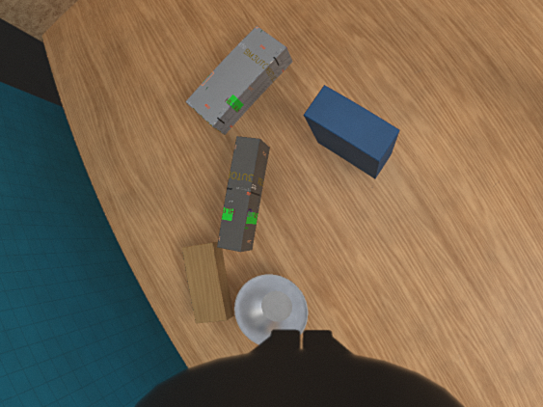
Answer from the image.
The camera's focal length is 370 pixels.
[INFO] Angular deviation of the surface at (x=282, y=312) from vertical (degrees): 90
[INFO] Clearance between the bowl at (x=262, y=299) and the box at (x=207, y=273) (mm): 16
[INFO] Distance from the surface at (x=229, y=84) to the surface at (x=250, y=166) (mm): 112
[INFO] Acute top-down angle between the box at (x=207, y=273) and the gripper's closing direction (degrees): 79
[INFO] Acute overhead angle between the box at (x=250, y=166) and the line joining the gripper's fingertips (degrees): 81
